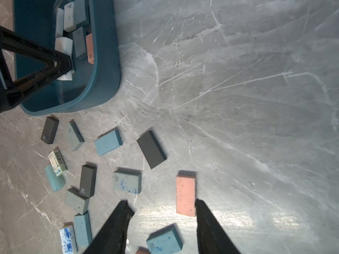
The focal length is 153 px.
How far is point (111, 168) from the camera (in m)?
0.247
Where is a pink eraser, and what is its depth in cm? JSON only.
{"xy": [186, 194], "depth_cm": 19.3}
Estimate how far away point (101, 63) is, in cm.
19.0
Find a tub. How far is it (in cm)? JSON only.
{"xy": [104, 61], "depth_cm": 19.8}
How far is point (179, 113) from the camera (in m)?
0.210
